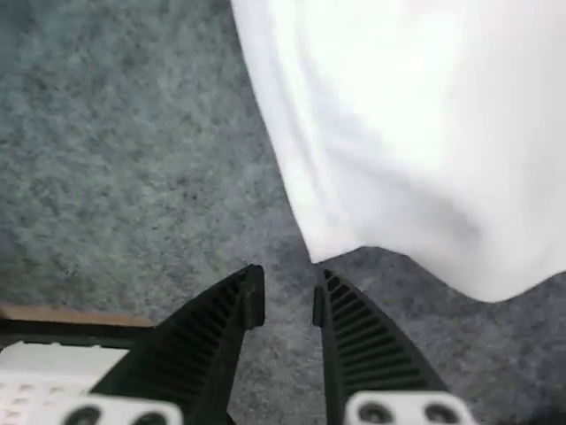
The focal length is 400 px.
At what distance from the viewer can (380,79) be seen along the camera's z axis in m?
0.106

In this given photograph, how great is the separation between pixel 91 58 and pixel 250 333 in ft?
0.341

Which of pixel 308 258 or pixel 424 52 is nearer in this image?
pixel 424 52

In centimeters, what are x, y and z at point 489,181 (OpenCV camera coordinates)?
(5.7, -0.9, 11.6)

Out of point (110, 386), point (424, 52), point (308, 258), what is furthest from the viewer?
point (308, 258)

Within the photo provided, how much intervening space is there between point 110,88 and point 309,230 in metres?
0.070

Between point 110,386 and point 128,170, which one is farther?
point 128,170

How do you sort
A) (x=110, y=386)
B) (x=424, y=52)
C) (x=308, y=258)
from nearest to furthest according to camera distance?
(x=110, y=386) → (x=424, y=52) → (x=308, y=258)

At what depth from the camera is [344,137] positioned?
0.113 m

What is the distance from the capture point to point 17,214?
0.426ft

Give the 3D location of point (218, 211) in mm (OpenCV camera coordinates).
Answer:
(-23, -1, 127)

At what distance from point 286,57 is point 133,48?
1.57 inches

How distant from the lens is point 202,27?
10.2 centimetres

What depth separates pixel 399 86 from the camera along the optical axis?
107 mm

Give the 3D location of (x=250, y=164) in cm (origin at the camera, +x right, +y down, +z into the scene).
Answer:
(-1.2, -1.4, 11.9)

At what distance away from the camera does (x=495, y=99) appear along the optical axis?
0.353 feet

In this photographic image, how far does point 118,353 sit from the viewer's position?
0.487 ft

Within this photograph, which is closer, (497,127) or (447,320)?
(497,127)

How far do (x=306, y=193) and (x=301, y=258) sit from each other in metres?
0.024

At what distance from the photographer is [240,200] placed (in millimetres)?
125

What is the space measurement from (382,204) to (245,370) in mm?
88

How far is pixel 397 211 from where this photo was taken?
122 millimetres

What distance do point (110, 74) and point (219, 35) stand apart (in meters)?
0.032
